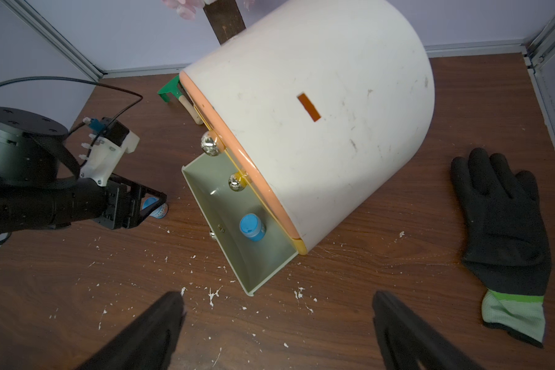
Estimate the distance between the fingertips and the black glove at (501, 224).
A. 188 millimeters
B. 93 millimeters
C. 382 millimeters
C
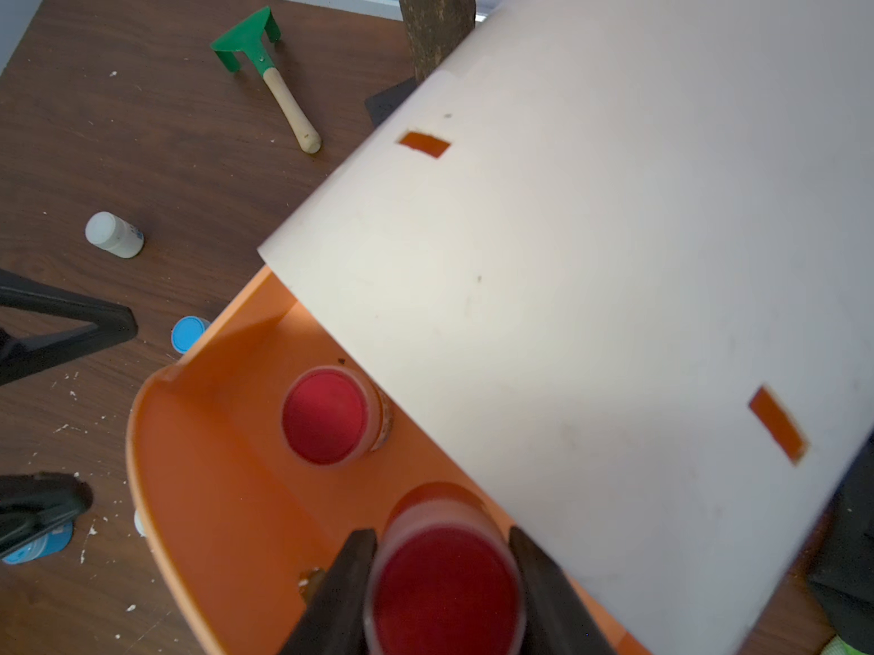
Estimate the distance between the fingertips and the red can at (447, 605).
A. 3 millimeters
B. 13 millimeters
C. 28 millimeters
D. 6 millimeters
C
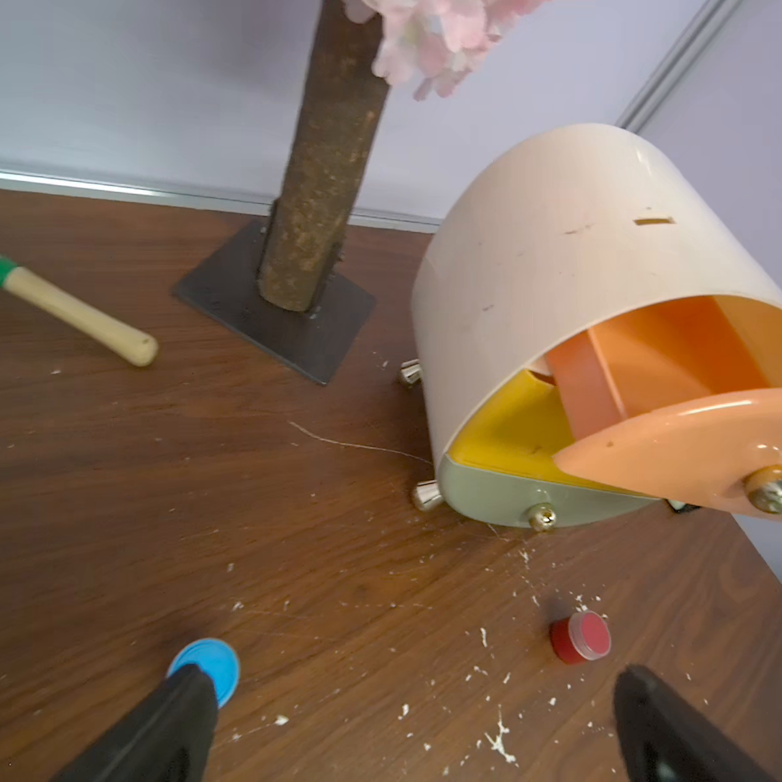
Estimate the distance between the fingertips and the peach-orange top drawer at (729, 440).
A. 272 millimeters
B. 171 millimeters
B
